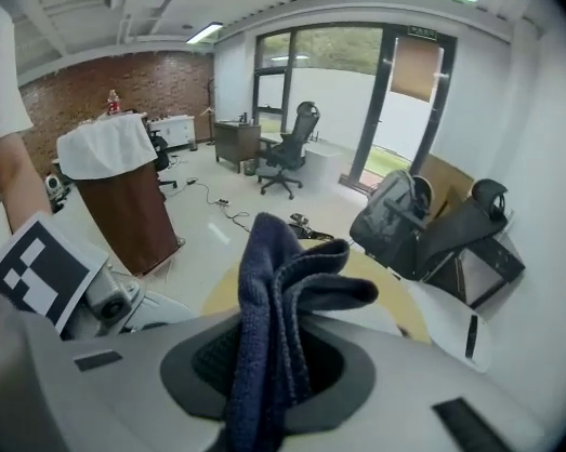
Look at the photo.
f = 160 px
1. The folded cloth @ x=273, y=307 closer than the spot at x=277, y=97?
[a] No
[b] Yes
b
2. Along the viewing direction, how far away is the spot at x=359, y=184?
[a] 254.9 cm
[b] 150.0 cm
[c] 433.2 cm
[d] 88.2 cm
a
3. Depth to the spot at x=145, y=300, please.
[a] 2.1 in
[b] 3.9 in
b
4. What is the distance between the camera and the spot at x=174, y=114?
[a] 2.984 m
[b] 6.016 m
a
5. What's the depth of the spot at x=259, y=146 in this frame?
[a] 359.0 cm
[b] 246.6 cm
b
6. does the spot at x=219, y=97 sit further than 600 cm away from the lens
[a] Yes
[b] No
b
